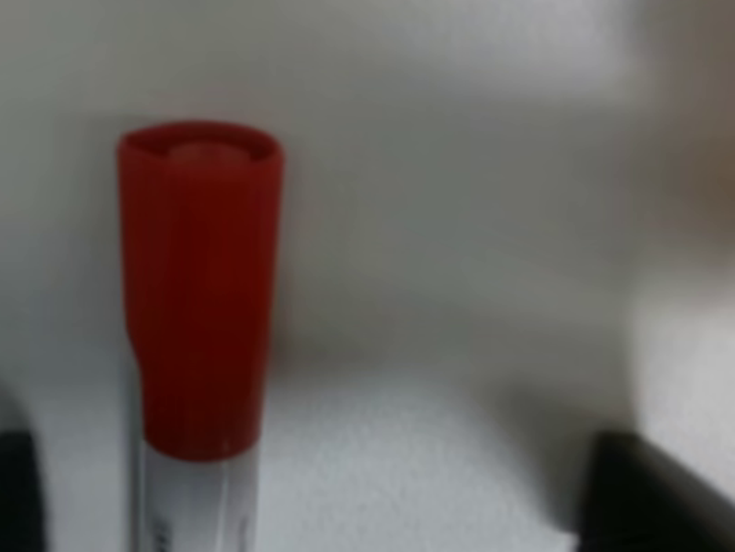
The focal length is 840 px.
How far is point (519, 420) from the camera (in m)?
0.11
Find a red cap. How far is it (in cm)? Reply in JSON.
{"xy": [200, 182], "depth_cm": 8.1}
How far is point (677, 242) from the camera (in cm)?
10.3
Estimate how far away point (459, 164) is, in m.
0.10
